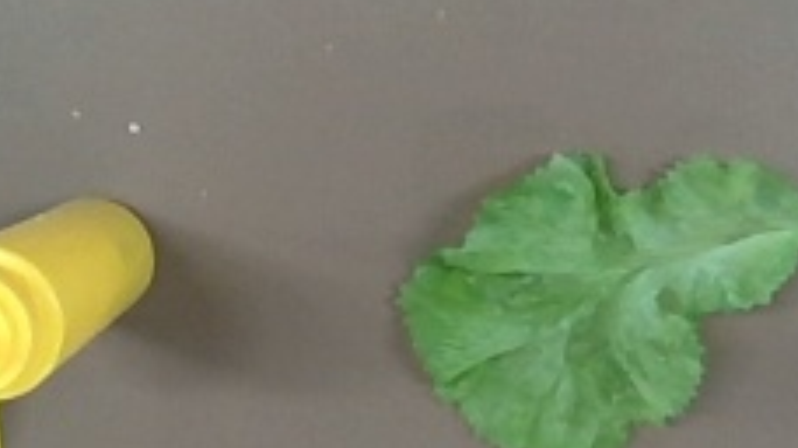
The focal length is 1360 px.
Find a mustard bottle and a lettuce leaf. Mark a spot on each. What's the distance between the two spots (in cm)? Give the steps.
Mustard bottle: at (29, 302), depth: about 39.4 cm
Lettuce leaf: at (600, 295), depth: about 52.9 cm
Difference in the image plane: about 18.2 cm
Depth difference = 52.9 - 39.4 = 13.5 cm
Distance = sqrt(difference in the image plane^2 + depth difference^2) = sqrt(18.2^2 + 13.5^2) = 22.7 cm
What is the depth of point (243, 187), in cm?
52.9
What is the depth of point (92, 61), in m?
0.52
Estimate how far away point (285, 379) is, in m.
0.55
